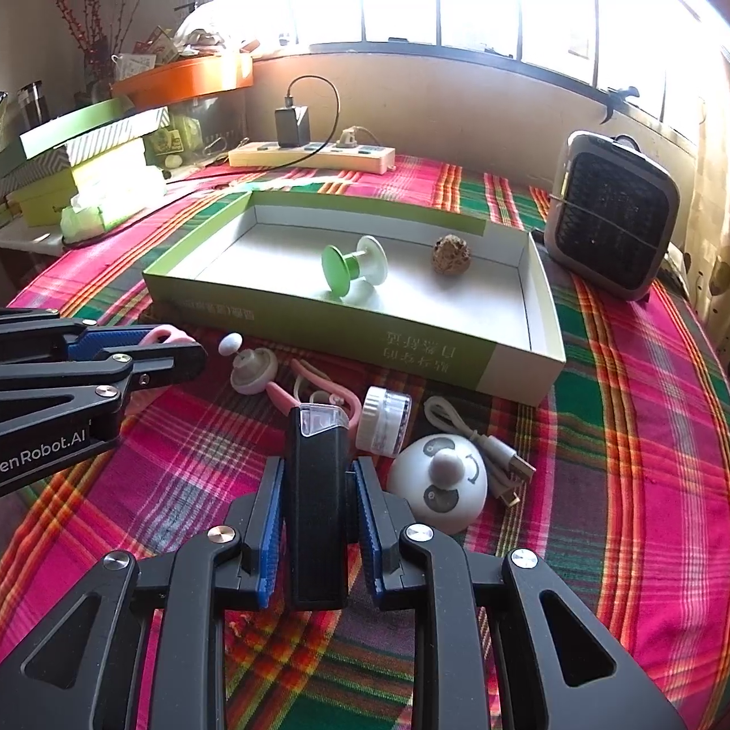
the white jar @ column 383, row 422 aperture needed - 0.7 inches
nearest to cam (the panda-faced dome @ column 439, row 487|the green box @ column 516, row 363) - the panda-faced dome
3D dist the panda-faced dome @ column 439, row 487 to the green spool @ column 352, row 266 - 5.4 inches
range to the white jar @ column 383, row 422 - 5.2 inches
